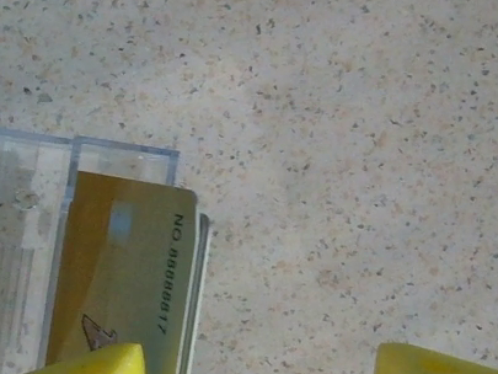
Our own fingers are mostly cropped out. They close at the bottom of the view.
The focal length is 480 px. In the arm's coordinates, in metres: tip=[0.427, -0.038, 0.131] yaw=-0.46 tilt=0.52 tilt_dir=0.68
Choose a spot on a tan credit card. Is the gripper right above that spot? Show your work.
Tan credit card: at (134, 245)
Spot straight below the gripper: (195, 272)
Gap right in the image: about -0.024 m
Gap up in the image: about 0.023 m
Image right, in the arm's axes = (cos(yaw), sin(yaw)) = (cos(-0.46), sin(-0.46)) = (0.896, -0.444)
Image up, in the arm's axes = (-sin(yaw), cos(yaw)) = (0.444, 0.896)
Move = gap right * image right + gap up * image up = -0.024 * (0.896, -0.444) + 0.023 * (0.444, 0.896) = (-0.011, 0.031) m
Goal = tip + move = (0.427, -0.038) + (-0.011, 0.031) = (0.416, -0.007) m
Length of the move = sqrt((-0.011)^2 + 0.031^2) = 0.033 m
Lined up (within 0.02 m)? 0.033 >= 0.02, so no
